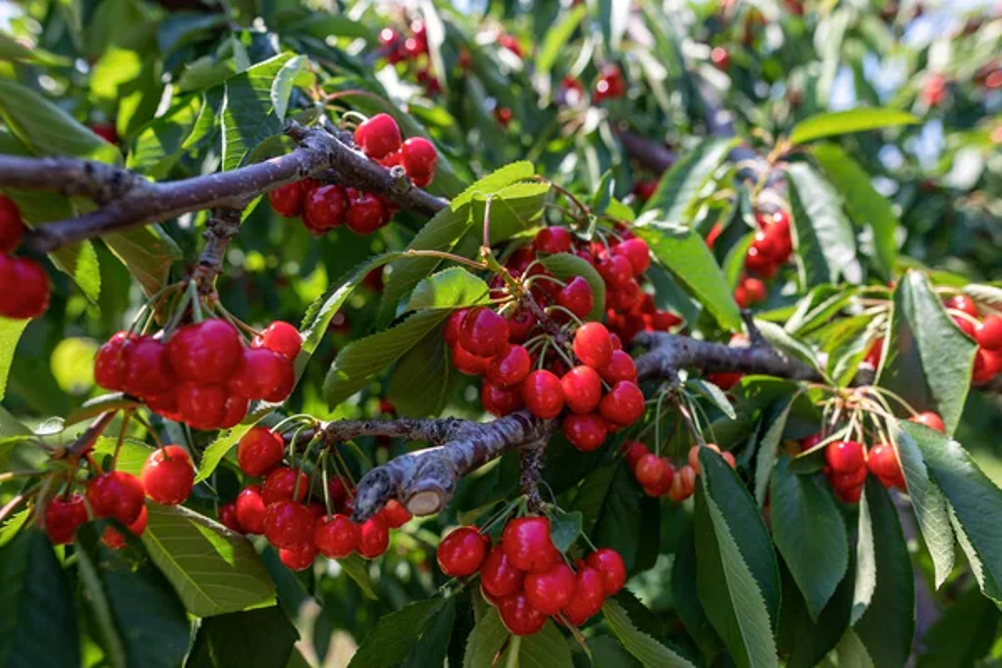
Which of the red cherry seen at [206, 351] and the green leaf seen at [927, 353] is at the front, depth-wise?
Looks like the red cherry.
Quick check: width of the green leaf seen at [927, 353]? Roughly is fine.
The green leaf seen at [927, 353]: about 4 centimeters.
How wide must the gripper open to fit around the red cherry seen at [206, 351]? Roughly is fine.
Around 2 centimeters, I'd say.
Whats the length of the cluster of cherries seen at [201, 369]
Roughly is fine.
Roughly 6 centimeters at its longest.
